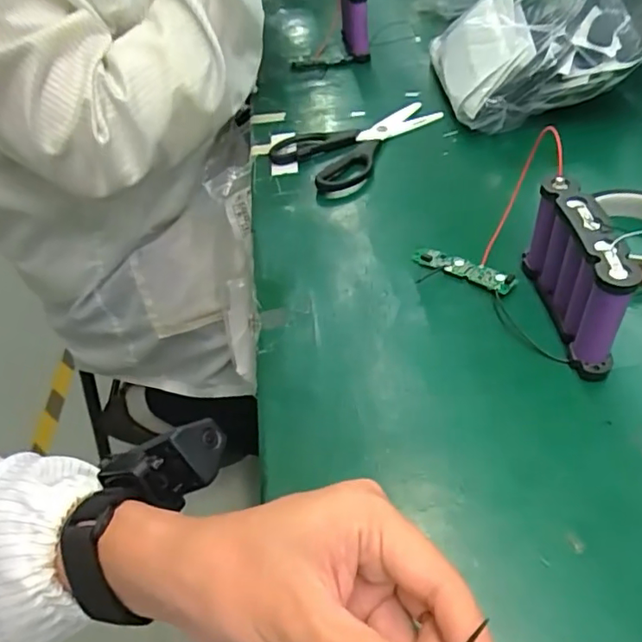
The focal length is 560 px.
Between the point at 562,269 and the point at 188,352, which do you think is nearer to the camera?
the point at 562,269

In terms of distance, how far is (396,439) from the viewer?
334 millimetres

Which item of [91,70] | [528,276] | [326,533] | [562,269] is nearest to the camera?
[326,533]

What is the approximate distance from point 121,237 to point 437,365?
47.5 centimetres

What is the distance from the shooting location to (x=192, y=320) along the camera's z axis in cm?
77.2

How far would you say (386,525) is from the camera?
21.2cm

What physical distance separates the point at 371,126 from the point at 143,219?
286 millimetres

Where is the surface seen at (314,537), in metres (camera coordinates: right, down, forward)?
(-0.002, 0.081, 0.213)

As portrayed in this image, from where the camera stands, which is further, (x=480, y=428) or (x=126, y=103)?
(x=126, y=103)

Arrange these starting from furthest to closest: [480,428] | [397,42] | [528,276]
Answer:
[397,42]
[528,276]
[480,428]

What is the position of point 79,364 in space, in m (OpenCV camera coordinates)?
(-0.387, 0.069, 0.931)

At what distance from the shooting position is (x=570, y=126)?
0.57 meters

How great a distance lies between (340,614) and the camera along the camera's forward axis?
201mm

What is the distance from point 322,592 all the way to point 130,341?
2.203 feet

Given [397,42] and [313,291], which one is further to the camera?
[397,42]

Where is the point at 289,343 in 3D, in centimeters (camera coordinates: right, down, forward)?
(-2.1, 1.5, 39.2)

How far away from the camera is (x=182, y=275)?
2.425 feet

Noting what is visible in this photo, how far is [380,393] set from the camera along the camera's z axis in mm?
353

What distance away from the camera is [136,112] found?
0.51m

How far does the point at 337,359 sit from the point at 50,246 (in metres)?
0.50

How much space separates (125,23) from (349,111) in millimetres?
247

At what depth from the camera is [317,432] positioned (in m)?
0.35

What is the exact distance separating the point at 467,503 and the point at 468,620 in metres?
0.11
